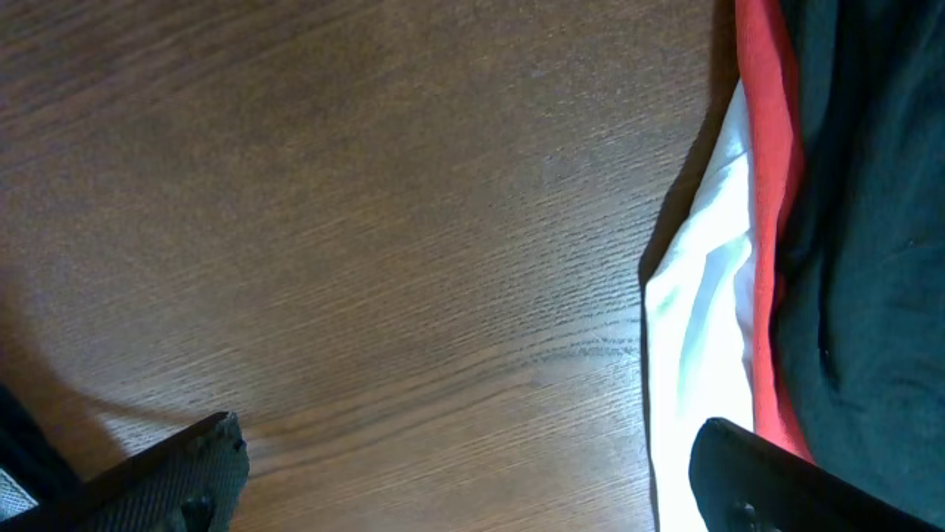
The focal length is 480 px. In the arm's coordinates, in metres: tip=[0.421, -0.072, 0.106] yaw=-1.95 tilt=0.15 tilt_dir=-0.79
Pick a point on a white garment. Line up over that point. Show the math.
White garment: pixel (700, 287)
Going straight down, the gripper lands at: (453, 264)
Gap right in the image ≈ 0.110 m
Gap up in the image ≈ -0.010 m
Image right, in the arm's axes = (cos(yaw), sin(yaw)) = (cos(-1.95), sin(-1.95)) = (-0.370, -0.929)
Image up, in the arm's axes = (-sin(yaw), cos(yaw)) = (0.929, -0.370)
Move = gap right × image right + gap up × image up = 0.110 × (-0.370, -0.929) + (-0.010) × (0.929, -0.370) = (-0.050, -0.098) m
Target = tip + move = (0.421, -0.072) + (-0.050, -0.098) = (0.371, -0.170) m
Distance to move = √((-0.050)² + (-0.098)²) = 0.110 m
Lined up before the move (within 0.02 m)? 0.110 ≥ 0.02, so no
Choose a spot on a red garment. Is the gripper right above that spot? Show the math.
Red garment: pixel (765, 53)
Going straight down, the gripper lands at: (453, 264)
Gap right in the image ≈ 0.114 m
Gap up in the image ≈ 0.084 m
Image right, in the arm's axes = (cos(yaw), sin(yaw)) = (cos(-1.95), sin(-1.95)) = (-0.370, -0.929)
Image up, in the arm's axes = (-sin(yaw), cos(yaw)) = (0.929, -0.370)
Move = gap right × image right + gap up × image up = 0.114 × (-0.370, -0.929) + 0.084 × (0.929, -0.370) = (0.036, -0.137) m
Target = tip + move = (0.421, -0.072) + (0.036, -0.137) = (0.457, -0.209) m
Distance to move = √(0.036² + (-0.137)²) = 0.142 m
Lined up (within 0.02 m)? 0.142 ≥ 0.02, so no
